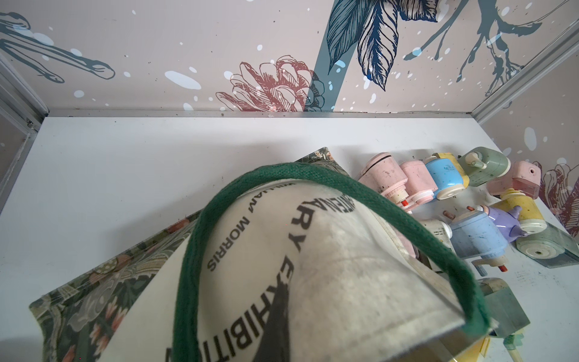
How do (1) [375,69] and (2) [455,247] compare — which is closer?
(2) [455,247]

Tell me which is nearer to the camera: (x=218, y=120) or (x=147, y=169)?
(x=147, y=169)

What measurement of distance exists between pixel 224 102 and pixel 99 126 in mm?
237

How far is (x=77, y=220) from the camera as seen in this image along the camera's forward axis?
11.64 inches

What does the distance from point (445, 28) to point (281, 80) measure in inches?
15.17

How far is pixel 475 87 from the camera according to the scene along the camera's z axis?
62.9 centimetres

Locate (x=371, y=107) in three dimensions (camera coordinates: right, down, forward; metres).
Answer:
(0.246, -0.191, 0.601)

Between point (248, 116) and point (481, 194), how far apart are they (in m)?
0.606

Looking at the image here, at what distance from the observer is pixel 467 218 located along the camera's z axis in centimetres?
35.4

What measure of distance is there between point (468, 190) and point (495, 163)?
0.086 meters

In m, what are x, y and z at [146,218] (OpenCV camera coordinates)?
(-0.222, 0.061, 0.317)

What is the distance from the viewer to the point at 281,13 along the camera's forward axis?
364 millimetres

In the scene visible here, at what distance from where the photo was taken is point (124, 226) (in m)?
0.304

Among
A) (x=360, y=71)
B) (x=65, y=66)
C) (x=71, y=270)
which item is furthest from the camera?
(x=360, y=71)

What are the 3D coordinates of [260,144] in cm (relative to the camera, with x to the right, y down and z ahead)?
(-6.1, -6.5, 43.7)

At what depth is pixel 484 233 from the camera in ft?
1.104

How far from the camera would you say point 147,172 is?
0.354m

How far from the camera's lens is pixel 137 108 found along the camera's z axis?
43.6cm

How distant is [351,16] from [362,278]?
47.0cm

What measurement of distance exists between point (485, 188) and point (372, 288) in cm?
65.6

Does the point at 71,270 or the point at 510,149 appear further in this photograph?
the point at 510,149

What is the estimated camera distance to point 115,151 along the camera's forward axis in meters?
0.359

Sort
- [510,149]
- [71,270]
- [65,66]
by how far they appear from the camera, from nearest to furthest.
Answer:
[71,270]
[65,66]
[510,149]
